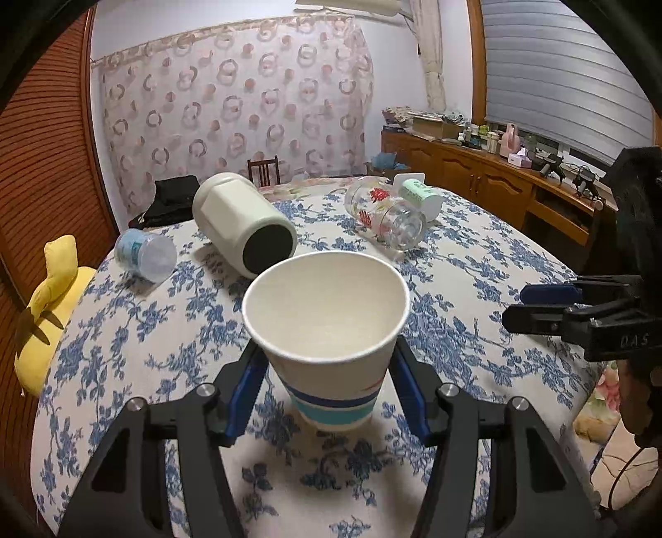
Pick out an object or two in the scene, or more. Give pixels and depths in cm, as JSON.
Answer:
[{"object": "paper cup", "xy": [327, 331], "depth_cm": 12.9}]

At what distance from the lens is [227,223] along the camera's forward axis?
0.221m

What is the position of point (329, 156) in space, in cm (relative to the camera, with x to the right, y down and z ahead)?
(0.6, -101.7, 201.4)

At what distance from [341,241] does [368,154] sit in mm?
2138

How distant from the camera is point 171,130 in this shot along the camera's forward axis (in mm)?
1439

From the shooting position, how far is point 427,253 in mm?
283

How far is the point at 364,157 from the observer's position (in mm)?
2098

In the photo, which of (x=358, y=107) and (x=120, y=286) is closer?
(x=120, y=286)

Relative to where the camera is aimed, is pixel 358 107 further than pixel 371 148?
No

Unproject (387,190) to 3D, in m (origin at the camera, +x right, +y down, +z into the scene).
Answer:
(0.071, -0.102, 0.290)

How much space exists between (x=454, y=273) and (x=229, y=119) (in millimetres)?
2001

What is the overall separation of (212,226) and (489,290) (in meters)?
0.291

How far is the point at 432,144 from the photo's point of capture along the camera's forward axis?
4.987 ft

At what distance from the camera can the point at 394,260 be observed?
27.4 cm

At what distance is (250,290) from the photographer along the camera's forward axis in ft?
0.336

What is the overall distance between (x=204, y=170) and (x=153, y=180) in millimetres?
452

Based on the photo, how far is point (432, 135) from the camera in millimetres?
1509
